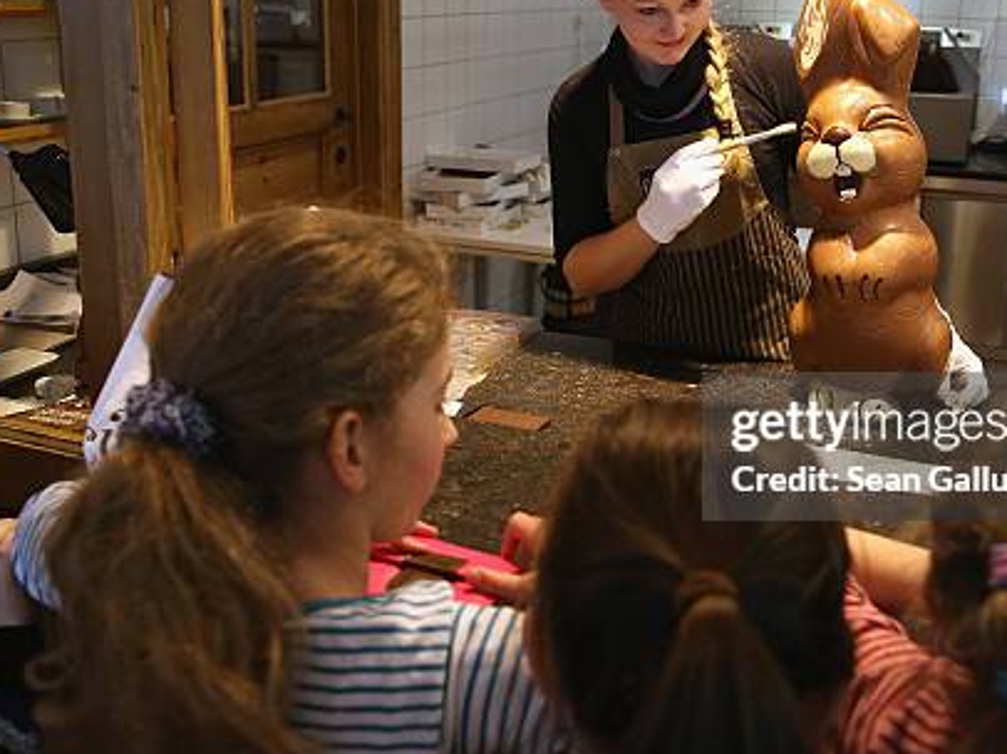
Any idea how wide the white glove at (683, 189) is?
A: 0.20 meters
B: 0.10 meters
C: 0.73 meters
D: 0.38 meters
B
What's the depth to the white glove at (683, 189)?
A: 1.56 meters
B: 2.53 meters
C: 0.96 meters
D: 0.59 meters
B
Measure longest side of the blue hair tie at (169, 417).
A: 0.23 meters
B: 0.10 meters
C: 0.15 meters
B
